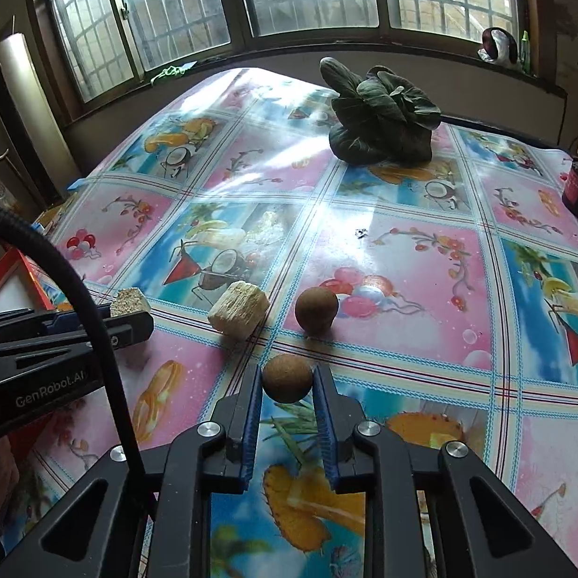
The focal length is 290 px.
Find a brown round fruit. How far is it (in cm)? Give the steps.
Position in the image: (285, 377)
Endpoints: (261, 378), (312, 378)
Span in the image = 312 − 261 = 51 px
Physical span ≈ 2.1 cm
Depth = focal length × physical span ÷ span in the image = 290 × 2.1 ÷ 51 = 11.9 cm
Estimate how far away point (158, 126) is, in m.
0.34
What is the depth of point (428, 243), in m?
0.19
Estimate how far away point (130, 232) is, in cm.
27.2
